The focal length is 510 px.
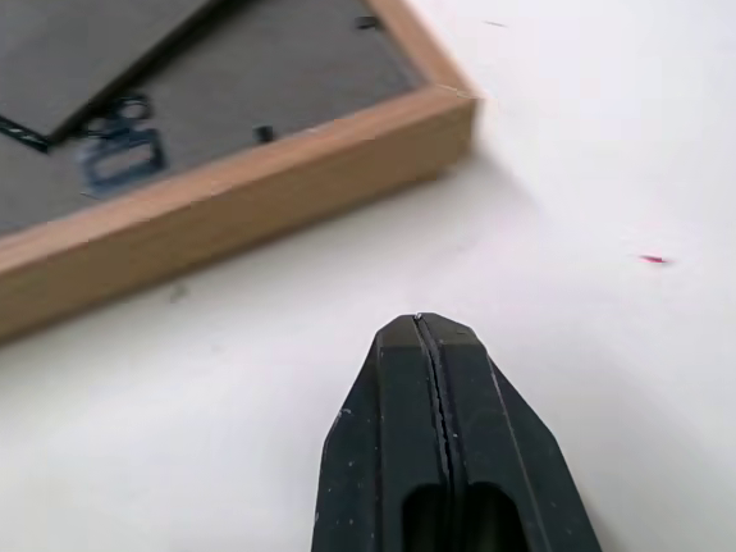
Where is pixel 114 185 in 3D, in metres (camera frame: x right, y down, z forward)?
(-0.068, -0.024, 0.135)

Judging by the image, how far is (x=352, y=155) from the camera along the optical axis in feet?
0.416

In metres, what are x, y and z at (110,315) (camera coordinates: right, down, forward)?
(-0.068, 0.011, 0.133)

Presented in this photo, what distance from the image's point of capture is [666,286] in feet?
0.404

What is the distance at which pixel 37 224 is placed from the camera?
0.130m

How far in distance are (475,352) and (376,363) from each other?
1.5 cm

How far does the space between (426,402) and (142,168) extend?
0.109 m

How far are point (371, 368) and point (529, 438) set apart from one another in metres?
0.025

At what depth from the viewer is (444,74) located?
0.447 feet

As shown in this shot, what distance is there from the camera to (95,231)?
120 millimetres

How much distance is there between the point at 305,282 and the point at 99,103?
8.7 centimetres

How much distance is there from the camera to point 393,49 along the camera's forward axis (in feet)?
0.495

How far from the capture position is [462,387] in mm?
68

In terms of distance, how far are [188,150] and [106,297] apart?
0.045 meters

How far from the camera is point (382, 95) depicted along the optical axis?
140 mm

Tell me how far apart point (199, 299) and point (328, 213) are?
4.1cm

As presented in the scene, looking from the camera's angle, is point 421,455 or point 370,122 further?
point 370,122

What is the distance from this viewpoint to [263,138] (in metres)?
0.136

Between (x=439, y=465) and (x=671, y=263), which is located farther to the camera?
(x=671, y=263)

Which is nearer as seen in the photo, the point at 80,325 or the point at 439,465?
the point at 439,465

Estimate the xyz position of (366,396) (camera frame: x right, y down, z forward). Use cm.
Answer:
(0.0, 1.7, 7.1)
